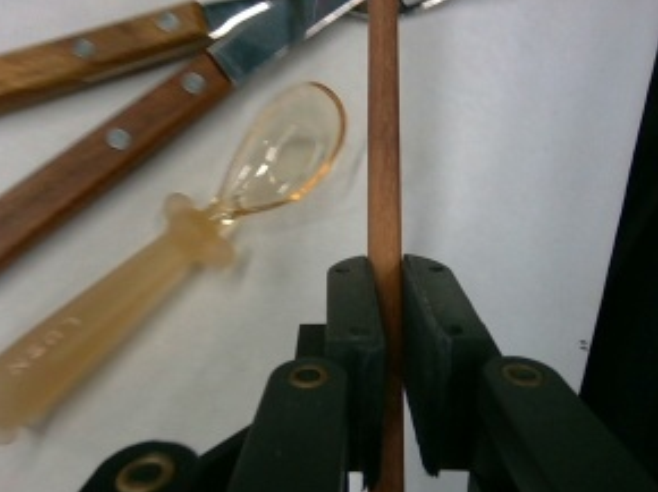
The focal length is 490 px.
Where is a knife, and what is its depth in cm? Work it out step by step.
Location: (19, 218)
Endpoints: (130, 105), (160, 145)
Size in pixels = sqrt((160 - 130)^2 + (145 - 105)^2) = 50 px
Real size: about 1.4 cm
Distance from the camera = focal length * real size / size in pixels = 490 * 1.4 / 50 = 13.7 cm
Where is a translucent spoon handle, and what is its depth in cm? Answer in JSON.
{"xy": [21, 382], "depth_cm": 12.7}
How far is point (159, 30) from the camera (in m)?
0.150
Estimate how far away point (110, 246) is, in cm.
14.9
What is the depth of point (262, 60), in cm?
15.3
